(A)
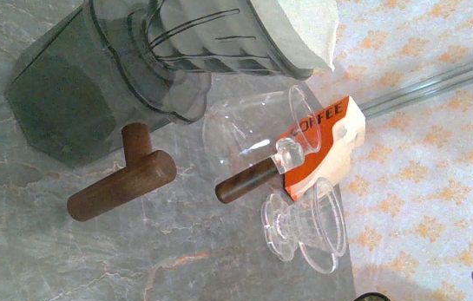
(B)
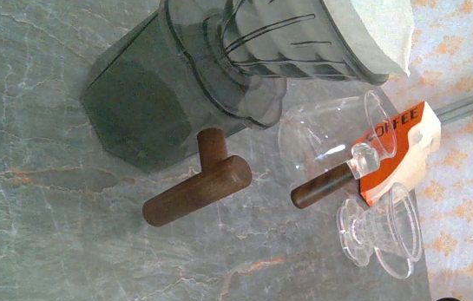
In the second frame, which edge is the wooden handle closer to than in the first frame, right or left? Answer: Right.
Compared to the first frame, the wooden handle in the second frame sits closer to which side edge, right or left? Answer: Right.
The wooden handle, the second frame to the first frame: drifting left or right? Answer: Left.
